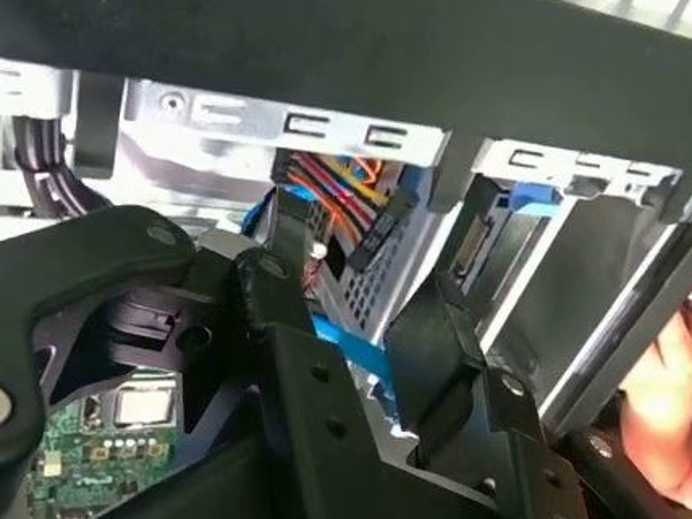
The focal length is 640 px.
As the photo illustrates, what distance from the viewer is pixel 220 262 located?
0.398ft

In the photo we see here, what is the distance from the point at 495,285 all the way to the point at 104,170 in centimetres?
15.3

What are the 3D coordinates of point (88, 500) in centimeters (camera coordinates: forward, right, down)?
(45.1, -19.0, 17.7)

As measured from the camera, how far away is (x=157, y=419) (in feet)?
1.38

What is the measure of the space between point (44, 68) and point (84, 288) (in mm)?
65

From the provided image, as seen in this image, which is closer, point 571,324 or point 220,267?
point 220,267

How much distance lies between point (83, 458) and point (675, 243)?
379mm

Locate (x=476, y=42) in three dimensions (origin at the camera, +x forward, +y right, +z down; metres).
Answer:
(0.157, 0.031, -0.051)

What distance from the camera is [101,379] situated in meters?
0.11

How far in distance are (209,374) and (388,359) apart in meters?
0.06

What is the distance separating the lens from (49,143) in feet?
0.55

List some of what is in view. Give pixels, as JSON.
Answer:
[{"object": "blue flat cable", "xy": [364, 353]}]

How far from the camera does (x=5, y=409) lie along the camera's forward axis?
6.5 centimetres

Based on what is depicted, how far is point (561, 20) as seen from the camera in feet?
0.53

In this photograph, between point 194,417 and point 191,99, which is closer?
point 194,417

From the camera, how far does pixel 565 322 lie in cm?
30.2

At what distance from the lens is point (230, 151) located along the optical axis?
347 millimetres

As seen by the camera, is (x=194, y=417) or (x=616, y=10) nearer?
(x=194, y=417)
